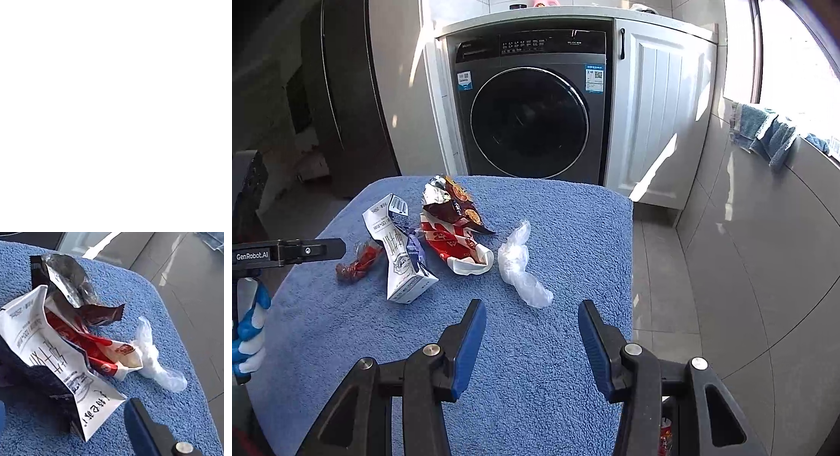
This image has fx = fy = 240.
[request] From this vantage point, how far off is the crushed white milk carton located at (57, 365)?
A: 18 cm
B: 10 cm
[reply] A
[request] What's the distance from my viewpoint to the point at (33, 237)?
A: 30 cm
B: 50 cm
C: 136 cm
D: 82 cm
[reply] D
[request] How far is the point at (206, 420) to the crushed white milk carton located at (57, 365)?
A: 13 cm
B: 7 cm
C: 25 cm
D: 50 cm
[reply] C
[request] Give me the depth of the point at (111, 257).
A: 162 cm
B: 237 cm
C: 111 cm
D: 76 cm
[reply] C
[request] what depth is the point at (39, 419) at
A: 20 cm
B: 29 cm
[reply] A
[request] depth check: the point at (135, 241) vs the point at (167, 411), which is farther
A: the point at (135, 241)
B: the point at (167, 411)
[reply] A
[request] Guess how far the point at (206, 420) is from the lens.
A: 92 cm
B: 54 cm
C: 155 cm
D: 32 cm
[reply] D
